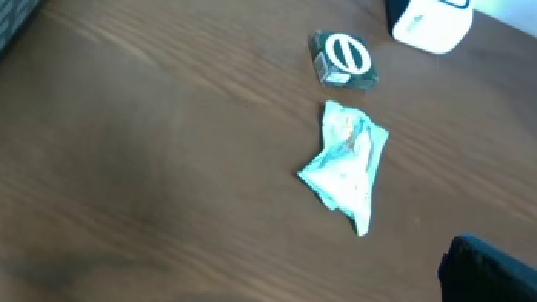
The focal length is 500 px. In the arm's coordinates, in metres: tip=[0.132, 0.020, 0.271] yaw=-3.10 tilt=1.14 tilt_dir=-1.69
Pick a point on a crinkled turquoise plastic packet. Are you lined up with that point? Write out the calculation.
Crinkled turquoise plastic packet: at (337, 174)
Where the gripper would land, going straight down: below the picture
Offset right in the picture ≈ 0.218 m
Offset up in the picture ≈ 0.180 m
Picture right, in the arm's axes = (cos(yaw), sin(yaw)) = (cos(-3.10), sin(-3.10)) = (-0.999, -0.042)
Picture up, in the arm's axes = (-sin(yaw), cos(yaw)) = (0.042, -0.999)
Move = offset right × picture right + offset up × picture up = 0.218 × (-0.999, -0.042) + 0.180 × (0.042, -0.999) = (-0.210, -0.189) m
New position = tip + move = (0.132, 0.020) + (-0.210, -0.189) = (-0.078, -0.169) m
Distance to move = √((-0.210)² + (-0.189)²) = 0.283 m
Lined up (within 0.02 m)? 0.283 ≥ 0.02, so no
